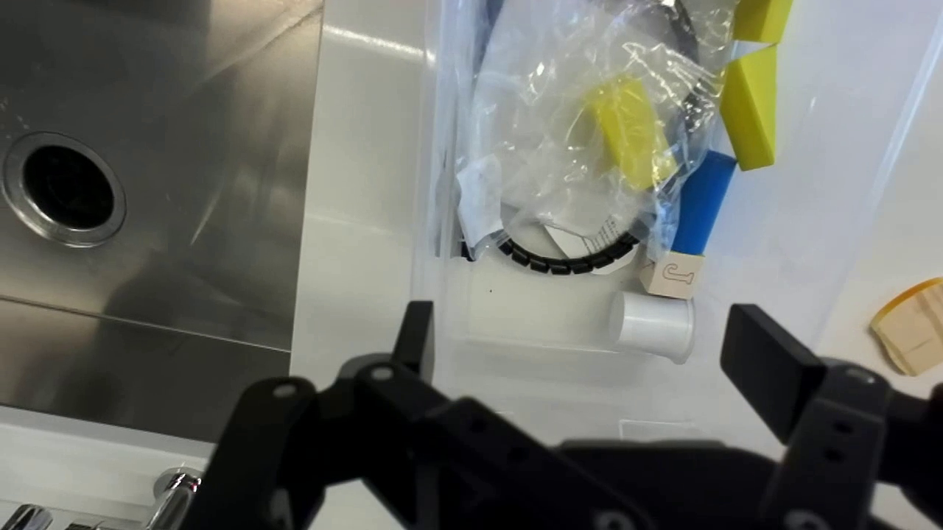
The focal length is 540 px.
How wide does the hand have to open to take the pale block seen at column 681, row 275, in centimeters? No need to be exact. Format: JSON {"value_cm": 3}
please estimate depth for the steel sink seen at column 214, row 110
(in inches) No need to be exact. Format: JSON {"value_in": 20}
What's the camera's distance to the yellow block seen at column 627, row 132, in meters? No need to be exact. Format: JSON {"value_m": 0.30}
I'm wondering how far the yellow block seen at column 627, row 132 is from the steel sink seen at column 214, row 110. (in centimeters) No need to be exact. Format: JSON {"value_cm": 39}
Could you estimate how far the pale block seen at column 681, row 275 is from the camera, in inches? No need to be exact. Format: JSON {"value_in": 13}
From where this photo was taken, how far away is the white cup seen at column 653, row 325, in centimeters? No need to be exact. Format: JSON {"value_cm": 35}
